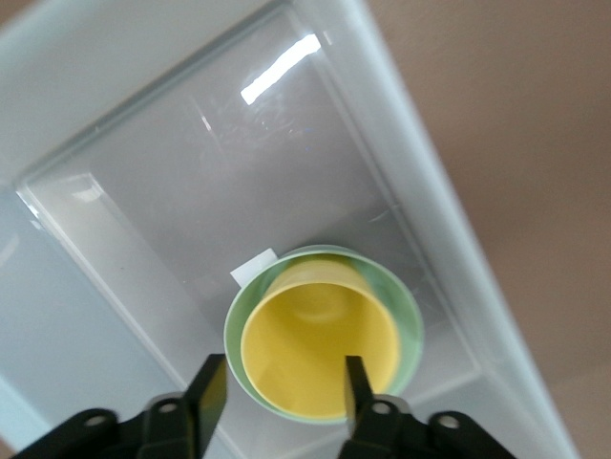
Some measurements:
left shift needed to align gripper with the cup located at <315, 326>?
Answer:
no
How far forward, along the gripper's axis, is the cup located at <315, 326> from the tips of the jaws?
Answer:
About 92mm along the axis.
